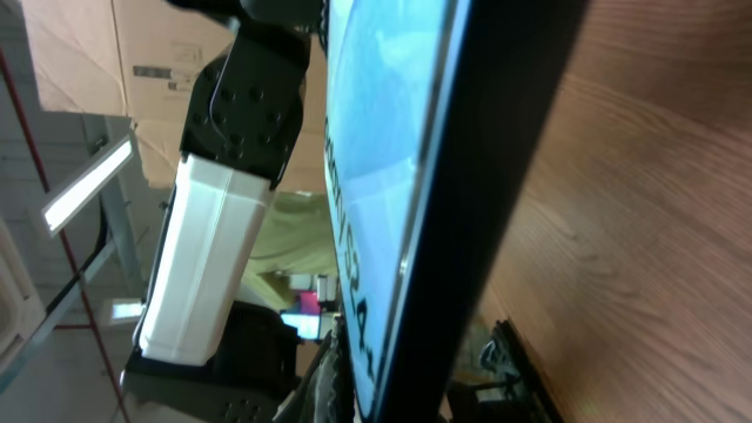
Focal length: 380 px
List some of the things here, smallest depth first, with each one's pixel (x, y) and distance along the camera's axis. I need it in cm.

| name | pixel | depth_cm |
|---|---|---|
| cardboard box | [141, 60] | 73.5 |
| fluorescent ceiling light | [65, 203] | 266.8 |

